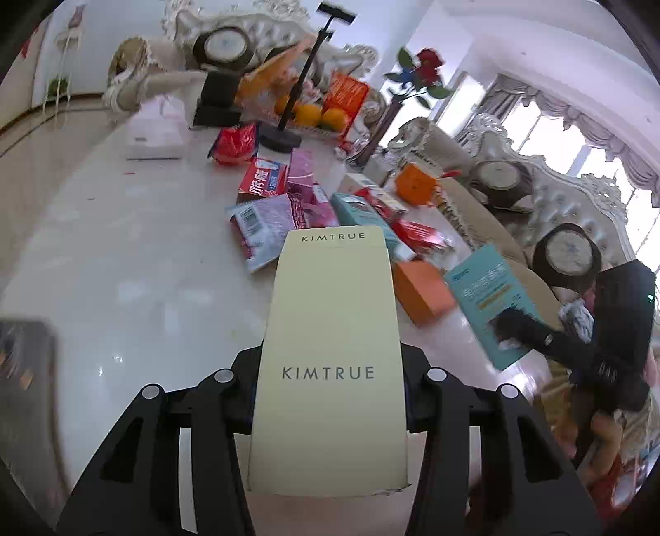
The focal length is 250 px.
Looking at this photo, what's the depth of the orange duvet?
I don't see any orange duvet in this image.
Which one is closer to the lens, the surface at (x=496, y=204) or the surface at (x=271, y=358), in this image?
The surface at (x=271, y=358) is the nearer one.
